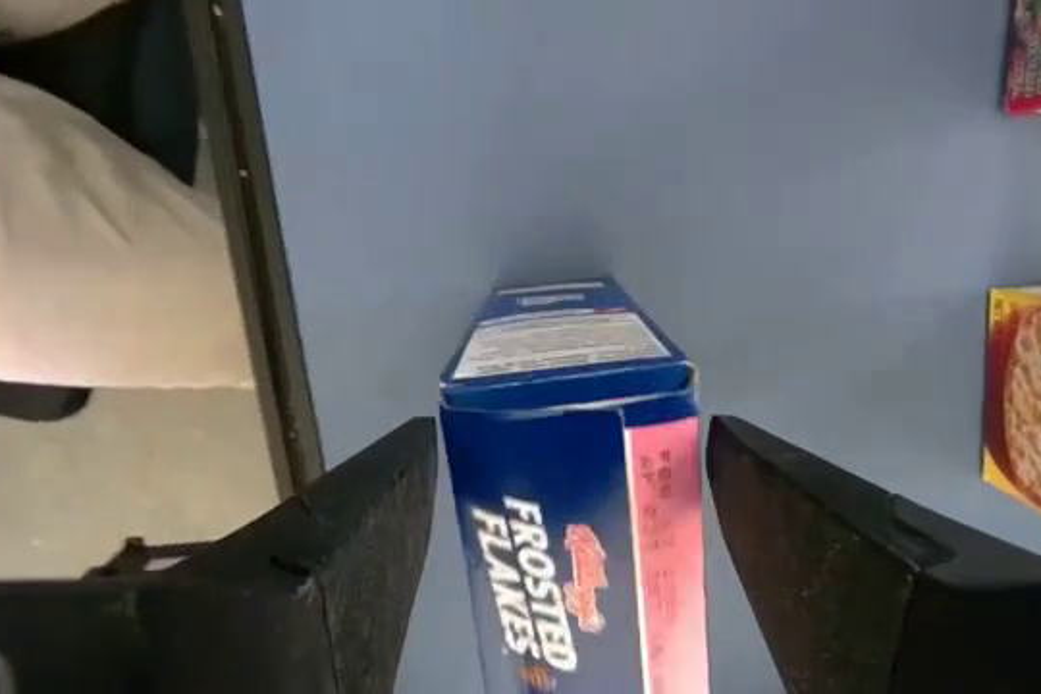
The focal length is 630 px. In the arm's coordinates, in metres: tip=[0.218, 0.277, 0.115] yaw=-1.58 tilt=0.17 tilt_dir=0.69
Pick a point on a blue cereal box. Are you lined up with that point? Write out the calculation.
Blue cereal box: pixel (571, 480)
Spot straight below the gripper: (586, 451)
Offset right in the image: about -0.003 m
Offset up in the image: about 0.000 m
Image right, in the arm's axes = (cos(yaw), sin(yaw)) = (cos(-1.58), sin(-1.58)) = (-0.009, -1.000)
Image up, in the arm's axes = (-sin(yaw), cos(yaw)) = (1.000, -0.009)
Move = offset right * image right + offset up * image up = -0.003 * (-0.009, -1.000) + 0.000 * (1.000, -0.009) = (0.000, 0.003) m
Target = tip + move = (0.218, 0.277) + (0.000, 0.003) = (0.218, 0.280) m
Length of the move = sqrt(0.000^2 + 0.003^2) = 0.003 m
Lined up (within 0.02 m)? 0.003 < 0.02, so yes
